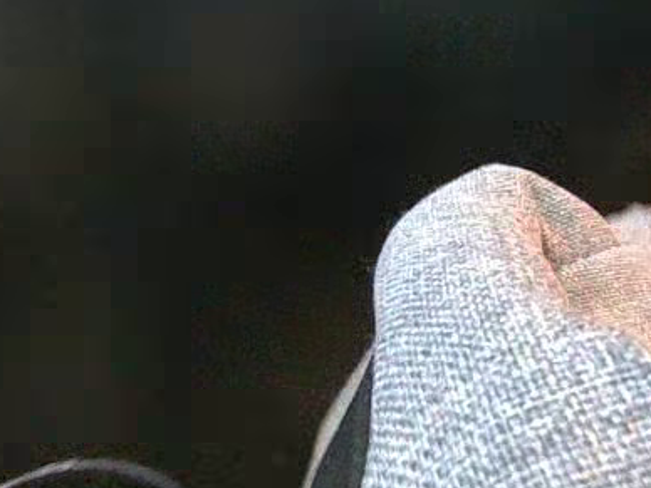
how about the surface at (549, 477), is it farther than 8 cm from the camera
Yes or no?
no
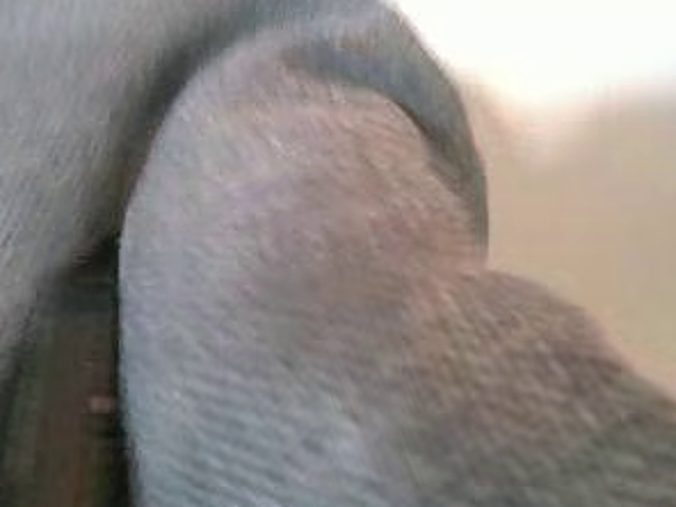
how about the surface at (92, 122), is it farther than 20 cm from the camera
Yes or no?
no
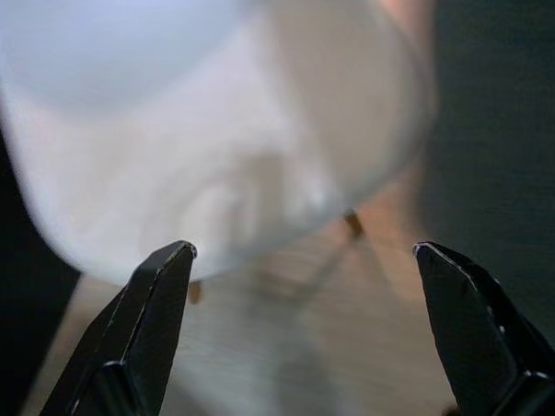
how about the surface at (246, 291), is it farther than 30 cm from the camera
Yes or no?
yes
